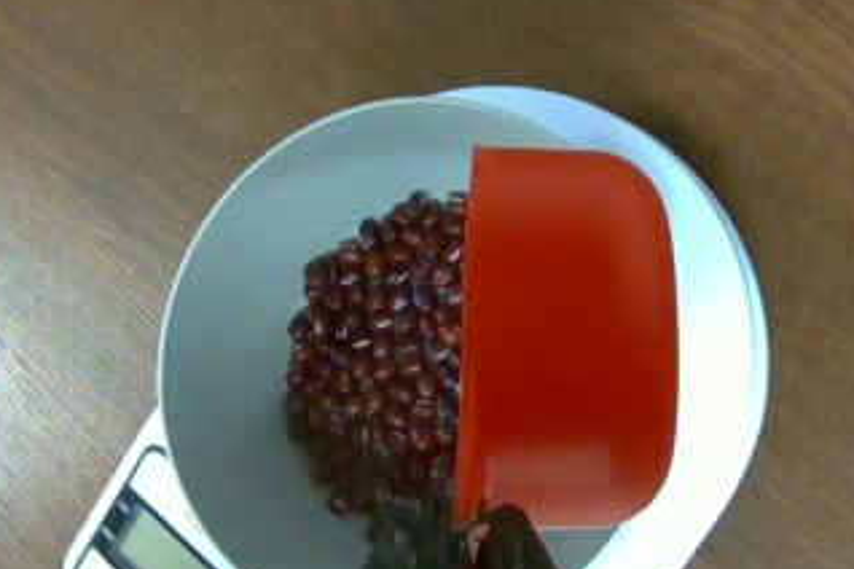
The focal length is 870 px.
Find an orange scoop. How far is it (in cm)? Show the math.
Pixel: (567, 422)
Endpoints: (464, 334), (676, 344)
Span in the image = √((676 − 464)² + (344 − 334)²) = 212 px
Real span ≈ 2.9 cm
Depth = focal length × real span / span in the image = 870 × 2.9 / 212 = 11.9 cm
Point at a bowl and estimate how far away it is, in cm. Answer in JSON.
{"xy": [388, 148], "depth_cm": 21.8}
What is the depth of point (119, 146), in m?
0.324
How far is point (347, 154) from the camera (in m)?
0.217
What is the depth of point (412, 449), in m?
0.226
